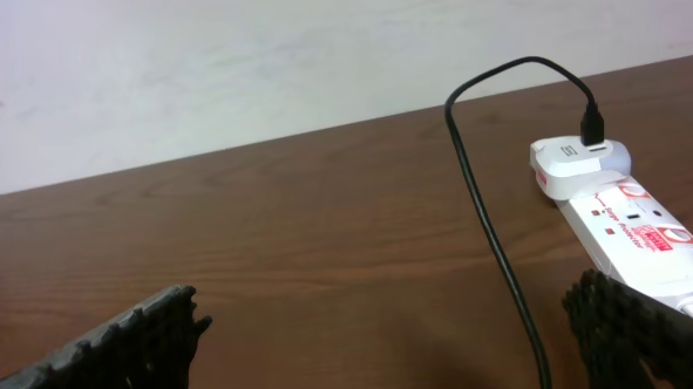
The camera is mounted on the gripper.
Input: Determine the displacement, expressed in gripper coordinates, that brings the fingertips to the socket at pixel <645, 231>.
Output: right by 19.5 cm, then down by 7.7 cm, then forward by 15.8 cm
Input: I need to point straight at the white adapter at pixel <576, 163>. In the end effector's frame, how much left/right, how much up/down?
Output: right by 16.3 cm, then down by 4.6 cm
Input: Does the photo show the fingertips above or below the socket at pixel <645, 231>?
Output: below
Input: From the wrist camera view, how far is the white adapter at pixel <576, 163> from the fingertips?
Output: 27.0 cm
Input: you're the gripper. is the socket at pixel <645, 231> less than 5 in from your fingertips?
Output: nope
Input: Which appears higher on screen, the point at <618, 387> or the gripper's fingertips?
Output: the gripper's fingertips
